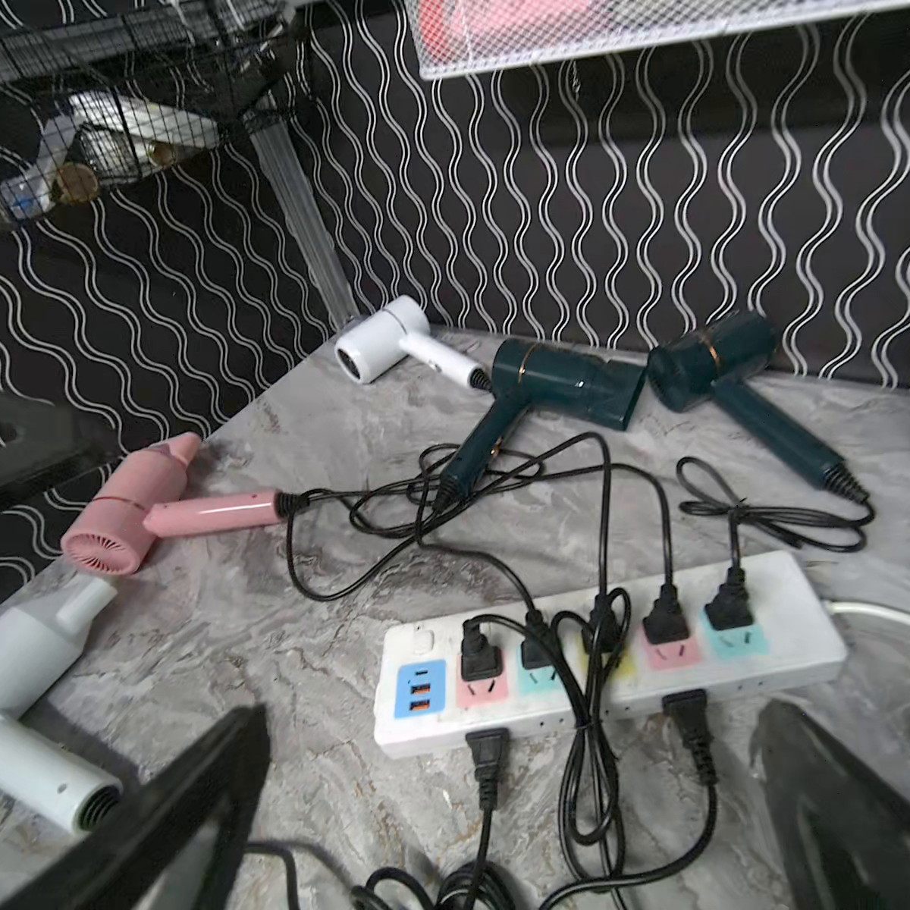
Projected onto the approach axis, the distance from the fingertips to the black plug located at (729, 614) comes to 7.4 inches.
Relative to the end effector, the black plug located at (729, 614) falls on the right.
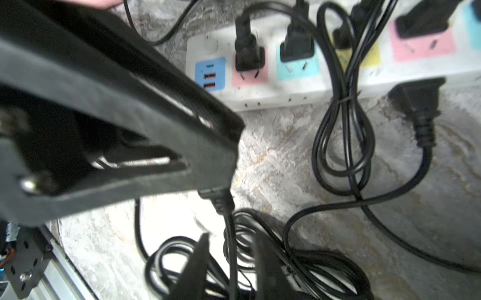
Projected onto the approach axis, the distance from the fingertips to the black plug located at (416, 95) comes to 2.5 inches.
Relative to the end effector, the black plug located at (416, 95) falls on the right.
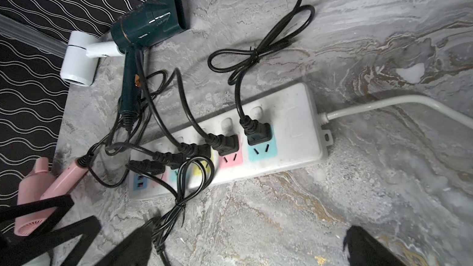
Projected onto the approach axis, the distance from the fingertips to the black plug located at (258, 131) comes to 4.7 inches.
Relative to the end effector, the white power strip falls on the right.
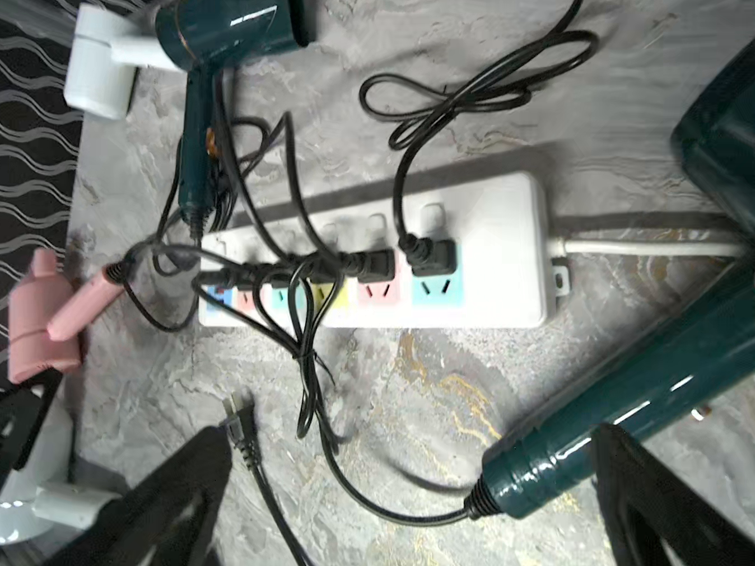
Projected onto the approach axis, the distance from the fingertips to the power strip comes to 4.2 inches.
Relative to the end effector, the power strip falls on the right.
